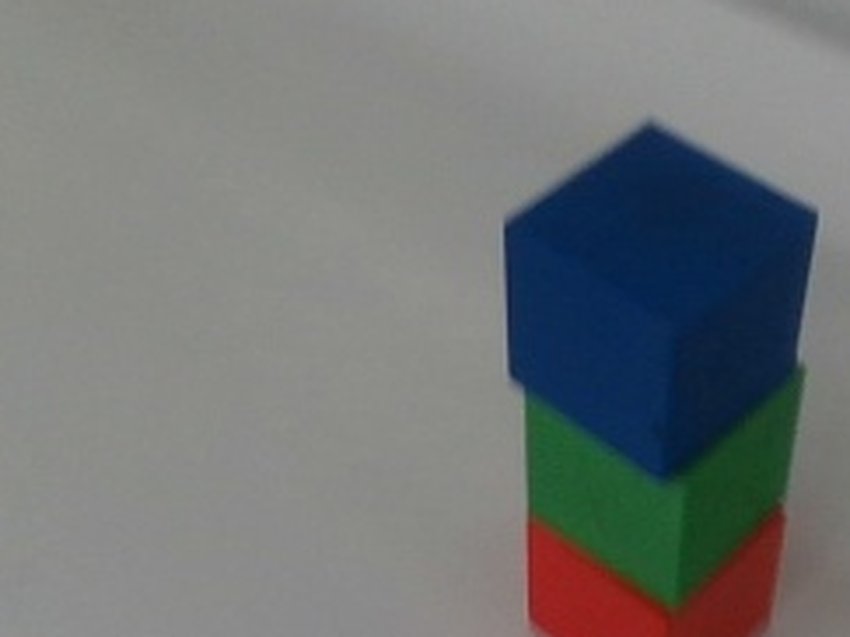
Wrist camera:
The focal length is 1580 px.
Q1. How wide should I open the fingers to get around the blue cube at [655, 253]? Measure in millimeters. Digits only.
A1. 72

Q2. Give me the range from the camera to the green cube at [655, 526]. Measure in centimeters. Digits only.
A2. 38

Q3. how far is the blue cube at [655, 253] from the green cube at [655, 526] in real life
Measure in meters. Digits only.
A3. 0.07

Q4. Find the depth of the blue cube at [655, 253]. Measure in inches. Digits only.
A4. 13

